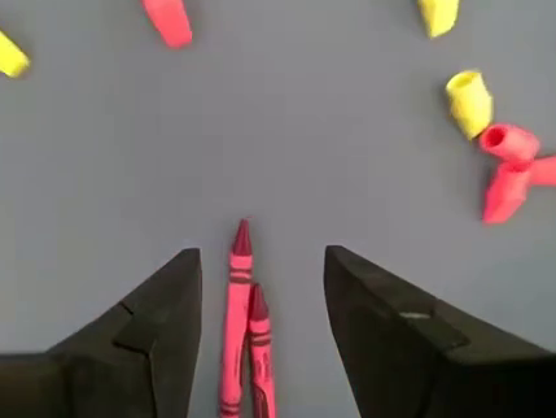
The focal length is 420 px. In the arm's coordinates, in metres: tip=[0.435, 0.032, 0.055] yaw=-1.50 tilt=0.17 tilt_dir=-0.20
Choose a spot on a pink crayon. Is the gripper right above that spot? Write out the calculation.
Pink crayon: pixel (258, 312)
Where the gripper would land: (243, 224)
Gap right in the picture: about 0.007 m
Gap up in the picture: about -0.036 m
Picture right, in the arm's axes = (cos(yaw), sin(yaw)) = (cos(-1.50), sin(-1.50)) = (0.071, -0.997)
Picture up, in the arm's axes = (-sin(yaw), cos(yaw)) = (0.997, 0.071)
Move = gap right * picture right + gap up * picture up = 0.007 * (0.071, -0.997) + (-0.036) * (0.997, 0.071) = (-0.035, -0.010) m
Goal = tip + move = (0.435, 0.032) + (-0.035, -0.010) = (0.400, 0.022) m
Distance to move = sqrt((-0.035)^2 + (-0.010)^2) = 0.036 m
Lined up (within 0.02 m)? 0.036 >= 0.02, so no
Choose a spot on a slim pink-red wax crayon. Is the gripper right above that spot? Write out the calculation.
Slim pink-red wax crayon: pixel (241, 248)
Where the gripper would land: (243, 224)
Gap right in the picture: about -0.001 m
Gap up in the picture: about -0.009 m
Picture right, in the arm's axes = (cos(yaw), sin(yaw)) = (cos(-1.50), sin(-1.50)) = (0.071, -0.997)
Picture up, in the arm's axes = (-sin(yaw), cos(yaw)) = (0.997, 0.071)
Move = gap right * picture right + gap up * picture up = -0.001 * (0.071, -0.997) + (-0.009) * (0.997, 0.071) = (-0.009, 0.000) m
Goal = tip + move = (0.435, 0.032) + (-0.009, 0.000) = (0.426, 0.032) m
Distance to move = sqrt((-0.009)^2 + 0.000^2) = 0.009 m
Lined up (within 0.02 m)? 0.009 < 0.02, so yes
